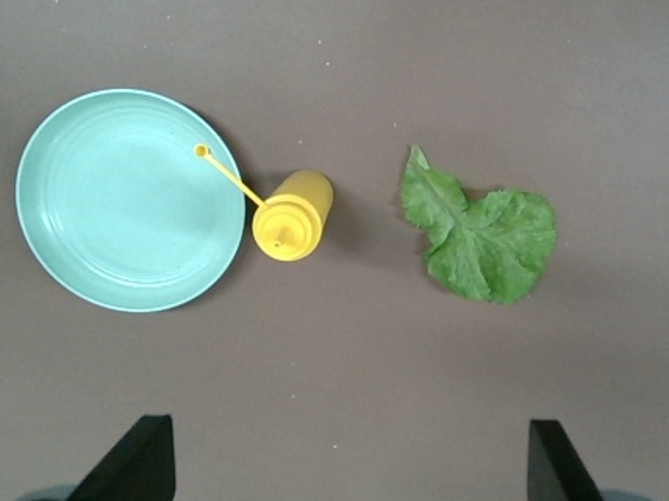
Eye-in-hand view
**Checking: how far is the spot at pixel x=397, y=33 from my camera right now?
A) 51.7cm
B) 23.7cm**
A) 51.7cm

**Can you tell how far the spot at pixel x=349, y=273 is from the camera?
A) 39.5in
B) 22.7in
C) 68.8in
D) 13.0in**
B) 22.7in

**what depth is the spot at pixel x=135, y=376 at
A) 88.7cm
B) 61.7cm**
B) 61.7cm

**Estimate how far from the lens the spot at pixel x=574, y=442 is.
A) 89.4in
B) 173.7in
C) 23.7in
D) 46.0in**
C) 23.7in

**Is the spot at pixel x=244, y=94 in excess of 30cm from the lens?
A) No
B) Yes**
B) Yes

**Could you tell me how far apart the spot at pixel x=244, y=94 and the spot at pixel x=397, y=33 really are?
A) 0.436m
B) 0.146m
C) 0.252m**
B) 0.146m

